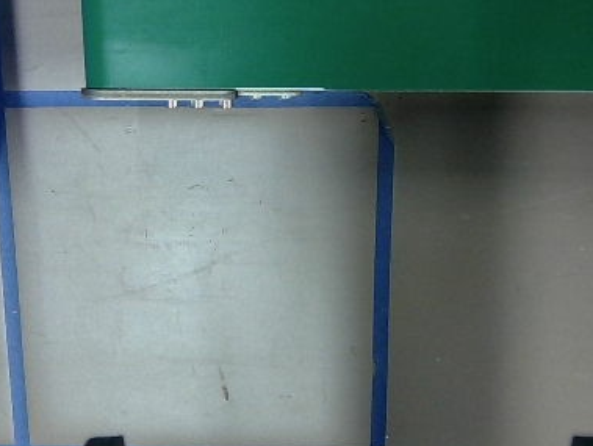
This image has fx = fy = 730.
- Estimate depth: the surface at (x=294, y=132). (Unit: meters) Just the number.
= 0.444
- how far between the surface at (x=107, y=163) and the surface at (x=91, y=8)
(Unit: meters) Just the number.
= 0.115
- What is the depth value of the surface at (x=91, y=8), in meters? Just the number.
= 0.362
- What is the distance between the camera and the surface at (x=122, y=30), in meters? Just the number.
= 0.363
